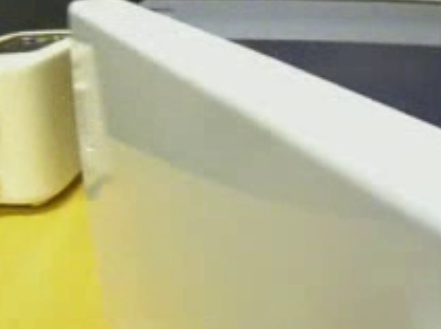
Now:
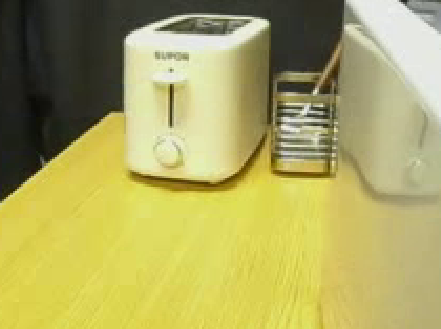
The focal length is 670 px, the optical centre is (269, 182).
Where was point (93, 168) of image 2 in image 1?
out of view
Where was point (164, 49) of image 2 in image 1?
out of view
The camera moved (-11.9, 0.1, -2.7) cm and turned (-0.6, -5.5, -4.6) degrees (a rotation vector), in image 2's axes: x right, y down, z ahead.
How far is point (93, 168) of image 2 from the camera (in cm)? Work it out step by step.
In image 1: out of view, so can't triangulate
Depth by eye ≈ 74.7 cm
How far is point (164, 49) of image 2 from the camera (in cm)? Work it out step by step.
In image 1: out of view, so can't triangulate
Depth by eye ≈ 64.5 cm
